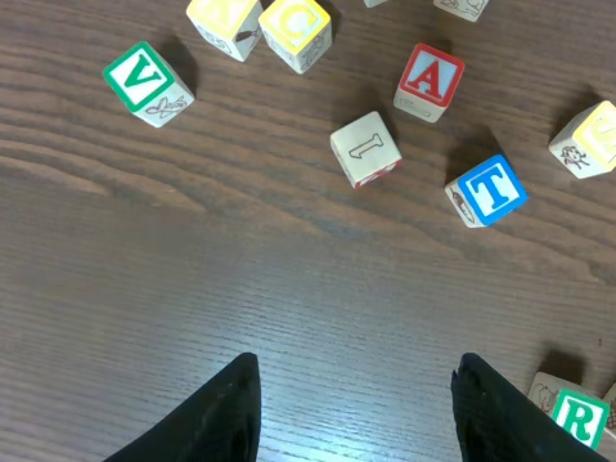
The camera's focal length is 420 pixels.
Tell me the horizontal and vertical moves to align the end effector with the block located at column 147, row 84. Give it in meters. Format: JSON Use signs: + is right and up. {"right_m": -0.112, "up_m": 0.044}
For the fingers to point straight at the wooden cube located at column 364, row 146, how much horizontal and vertical travel is needed? Give it in meters. Format: JSON Count right and up as positive. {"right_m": 0.006, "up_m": 0.014}
Camera-to-block located at column 147, row 84 range? Give it in meters. Format: JSON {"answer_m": 0.225}
